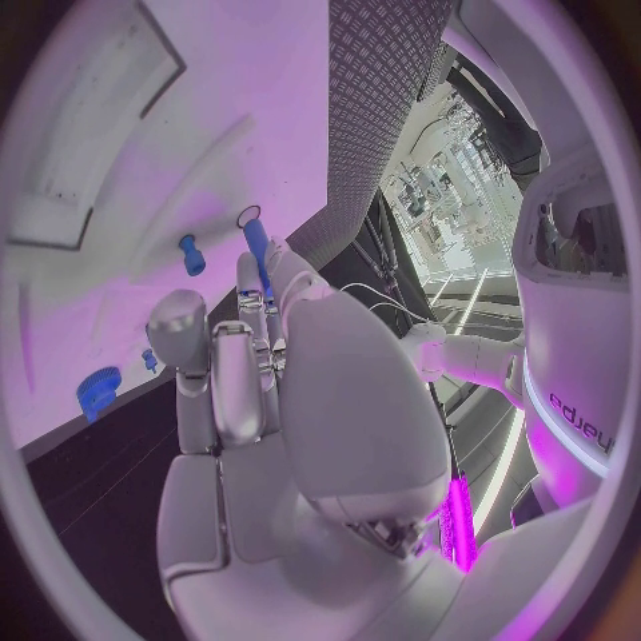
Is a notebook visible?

no

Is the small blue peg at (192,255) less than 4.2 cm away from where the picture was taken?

no

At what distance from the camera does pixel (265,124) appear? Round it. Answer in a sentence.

In this image, the depth of pixel (265,124) is roughly 8 cm.

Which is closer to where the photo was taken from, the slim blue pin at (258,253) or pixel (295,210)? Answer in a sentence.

Between the slim blue pin at (258,253) and pixel (295,210), the one more in the foreground is the slim blue pin at (258,253).

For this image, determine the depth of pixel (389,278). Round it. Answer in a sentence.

Pixel (389,278) lies at roughly 67 cm from the camera.

